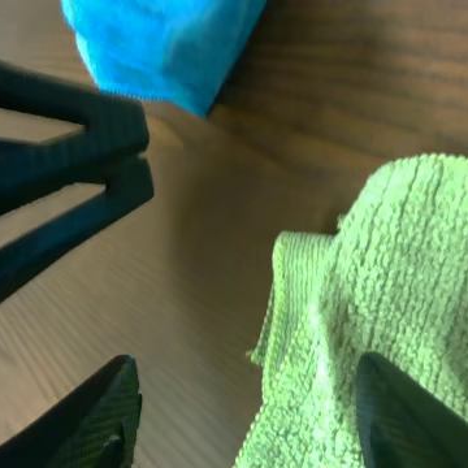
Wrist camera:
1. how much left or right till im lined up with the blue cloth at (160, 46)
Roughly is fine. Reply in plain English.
Compared with the fingertips, the blue cloth at (160, 46) sits off to the side by 5 cm to the left.
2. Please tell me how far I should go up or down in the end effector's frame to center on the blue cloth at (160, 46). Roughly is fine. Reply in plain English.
The end-effector-frame vertical offset from the gripper line to the blue cloth at (160, 46) comes out to 7 cm up.
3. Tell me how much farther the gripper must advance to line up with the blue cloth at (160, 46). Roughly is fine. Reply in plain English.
Ignoring sideways offset, the blue cloth at (160, 46) is ahead of the fingertips along the gripper's pointing direction by 19 cm.
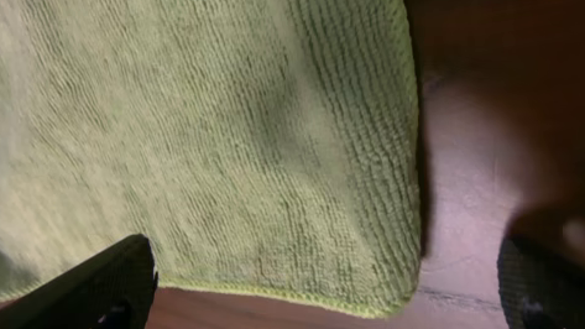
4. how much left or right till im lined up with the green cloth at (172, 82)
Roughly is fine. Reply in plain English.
Compared with the fingertips, the green cloth at (172, 82) sits off to the side by 5 cm to the left.
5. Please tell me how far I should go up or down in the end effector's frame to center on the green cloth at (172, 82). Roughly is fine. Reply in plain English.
The end-effector-frame vertical offset from the gripper line to the green cloth at (172, 82) comes out to 3 cm up.
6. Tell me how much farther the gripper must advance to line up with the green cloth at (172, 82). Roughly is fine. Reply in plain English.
Ignoring sideways offset, the green cloth at (172, 82) is ahead of the fingertips along the gripper's pointing direction by 4 cm.
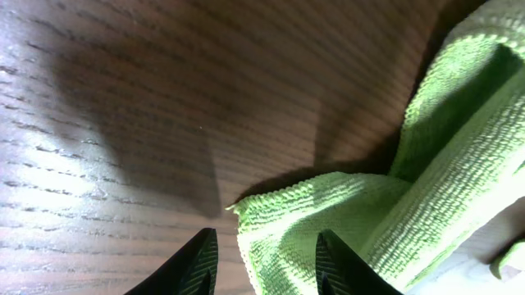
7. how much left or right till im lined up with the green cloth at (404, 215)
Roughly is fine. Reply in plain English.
Compared with the fingertips, the green cloth at (404, 215) sits off to the side by 5 cm to the right.
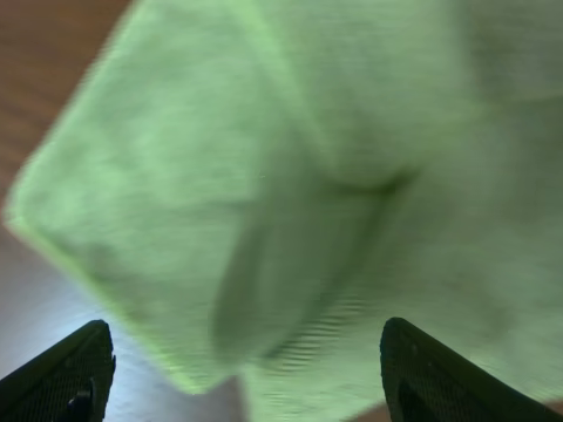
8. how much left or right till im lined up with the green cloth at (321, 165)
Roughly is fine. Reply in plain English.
Compared with the fingertips, the green cloth at (321, 165) sits off to the side by 3 cm to the right.
